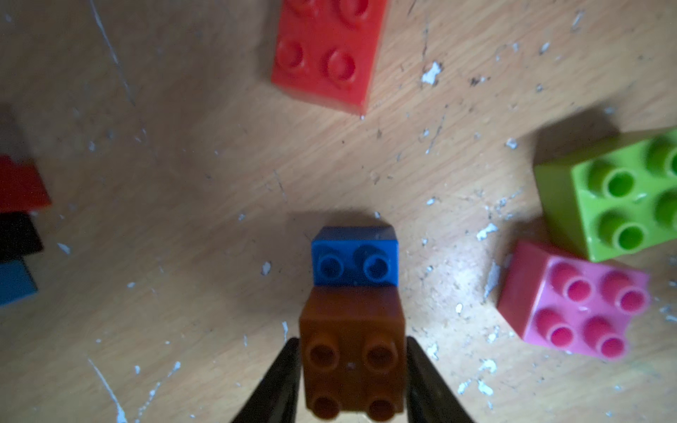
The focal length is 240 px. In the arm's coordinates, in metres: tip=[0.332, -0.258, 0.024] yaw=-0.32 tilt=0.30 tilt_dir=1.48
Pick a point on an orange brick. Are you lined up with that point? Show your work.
Orange brick: at (351, 370)
Going straight down, the gripper lands at: (346, 348)
Offset right in the picture ≈ 0.003 m
Offset up in the picture ≈ 0.007 m (measured in the arm's xy plane; from this camera angle, the point appears below the landing spot)
Picture right, in the arm's axes = (cos(yaw), sin(yaw)) = (cos(-0.32), sin(-0.32)) = (0.949, -0.315)
Picture up, in the arm's axes = (-sin(yaw), cos(yaw)) = (0.315, 0.949)
Move = offset right × picture right + offset up × picture up = 0.003 × (0.949, -0.315) + 0.007 × (0.315, 0.949) = (0.005, 0.006) m
Goal = tip + move = (0.332, -0.258) + (0.005, 0.006) = (0.337, -0.252) m
Distance to move = √(0.005² + 0.006²) = 0.008 m
Lined up (within 0.02 m)? 0.008 < 0.02, so yes
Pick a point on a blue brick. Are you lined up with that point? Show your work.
Blue brick: at (354, 262)
Going straight down, the gripper lands at: (346, 348)
Offset right in the picture ≈ 0.003 m
Offset up in the picture ≈ 0.035 m
Picture right, in the arm's axes = (cos(yaw), sin(yaw)) = (cos(-0.32), sin(-0.32)) = (0.949, -0.315)
Picture up, in the arm's axes = (-sin(yaw), cos(yaw)) = (0.315, 0.949)
Move = offset right × picture right + offset up × picture up = 0.003 × (0.949, -0.315) + 0.035 × (0.315, 0.949) = (0.014, 0.032) m
Goal = tip + move = (0.332, -0.258) + (0.014, 0.032) = (0.346, -0.226) m
Distance to move = √(0.014² + 0.032²) = 0.035 m
Lined up (within 0.02 m)? 0.035 ≥ 0.02, so no
